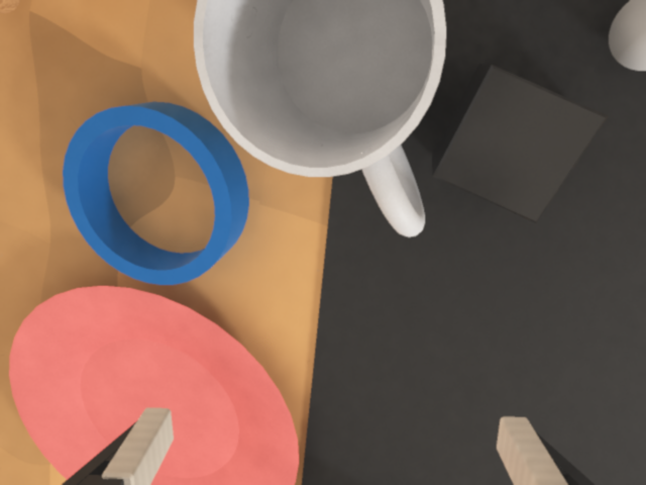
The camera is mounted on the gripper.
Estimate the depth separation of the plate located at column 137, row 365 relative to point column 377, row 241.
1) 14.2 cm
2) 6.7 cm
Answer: 2)
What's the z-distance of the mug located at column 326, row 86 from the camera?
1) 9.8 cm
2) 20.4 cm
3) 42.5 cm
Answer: 2)
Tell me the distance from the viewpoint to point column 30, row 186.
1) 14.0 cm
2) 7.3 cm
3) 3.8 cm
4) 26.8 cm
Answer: 4)
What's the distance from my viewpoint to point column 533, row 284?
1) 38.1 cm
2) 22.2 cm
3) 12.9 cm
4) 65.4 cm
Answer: 2)
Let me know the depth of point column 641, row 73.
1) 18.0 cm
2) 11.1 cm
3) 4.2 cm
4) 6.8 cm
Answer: 1)
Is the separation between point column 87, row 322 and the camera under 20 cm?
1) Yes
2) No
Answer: 2)
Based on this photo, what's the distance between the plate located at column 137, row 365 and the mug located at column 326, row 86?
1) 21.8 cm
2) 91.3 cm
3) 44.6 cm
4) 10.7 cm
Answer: 1)
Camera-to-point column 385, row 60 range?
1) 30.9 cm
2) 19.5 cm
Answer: 2)
